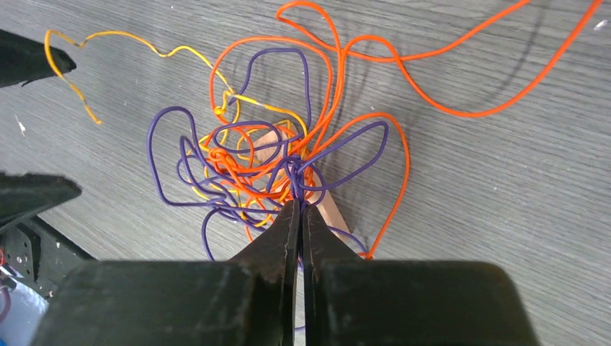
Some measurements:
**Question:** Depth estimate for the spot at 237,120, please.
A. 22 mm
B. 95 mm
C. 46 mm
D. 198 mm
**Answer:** D

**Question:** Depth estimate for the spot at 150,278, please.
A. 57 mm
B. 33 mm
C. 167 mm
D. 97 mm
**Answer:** B

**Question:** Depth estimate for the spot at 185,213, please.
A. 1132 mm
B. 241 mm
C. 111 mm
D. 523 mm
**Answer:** B

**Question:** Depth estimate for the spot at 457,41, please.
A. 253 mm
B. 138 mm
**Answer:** B

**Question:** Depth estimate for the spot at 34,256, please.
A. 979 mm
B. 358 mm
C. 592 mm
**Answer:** B

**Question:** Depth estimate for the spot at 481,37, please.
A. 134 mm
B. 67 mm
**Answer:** A

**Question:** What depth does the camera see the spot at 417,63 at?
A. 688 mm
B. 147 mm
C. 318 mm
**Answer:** B

